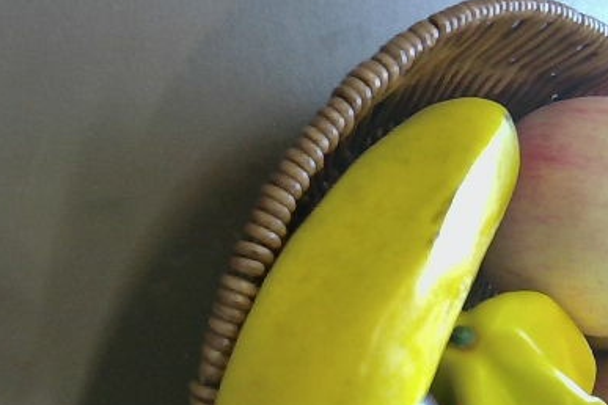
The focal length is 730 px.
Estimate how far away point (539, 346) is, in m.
0.215
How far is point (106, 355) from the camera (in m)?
0.193
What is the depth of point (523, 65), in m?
0.239
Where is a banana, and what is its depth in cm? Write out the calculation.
Position in the image: (341, 341)
Edge pixels: (257, 294), (435, 365)
Size in the image = √((435 − 257)² + (365 − 294)²) = 192 px
Actual size ≈ 3.9 cm
Distance = focal length × actual size / size in the image = 730 × 3.9 / 192 = 14.8 cm
